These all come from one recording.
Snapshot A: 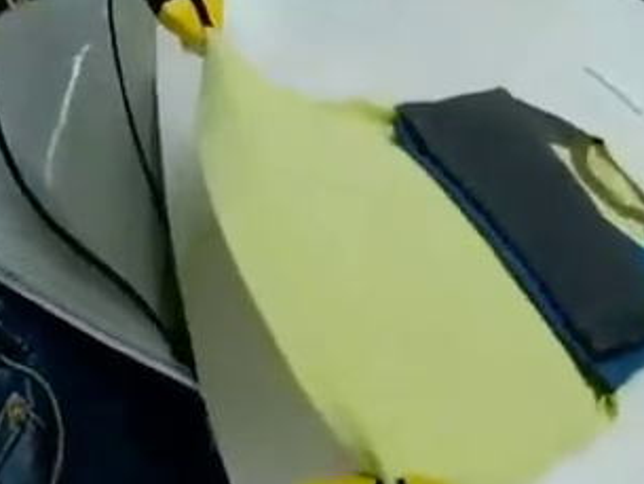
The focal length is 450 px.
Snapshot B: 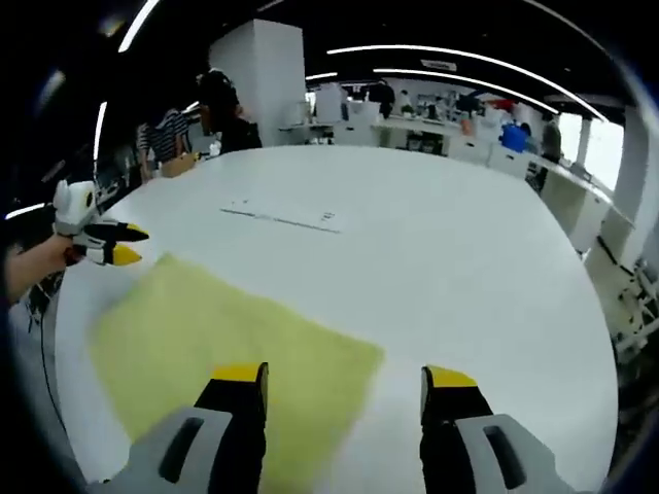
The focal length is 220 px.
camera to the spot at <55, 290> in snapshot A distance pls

About 0.201 m

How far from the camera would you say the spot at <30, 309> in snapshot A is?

About 0.190 m

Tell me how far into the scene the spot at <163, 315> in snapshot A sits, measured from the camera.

About 0.293 m

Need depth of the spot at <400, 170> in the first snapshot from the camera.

About 0.347 m

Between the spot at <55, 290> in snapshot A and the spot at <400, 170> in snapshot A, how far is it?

About 0.259 m

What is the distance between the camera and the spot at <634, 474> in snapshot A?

About 0.197 m

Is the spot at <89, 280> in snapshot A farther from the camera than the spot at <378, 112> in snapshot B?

No

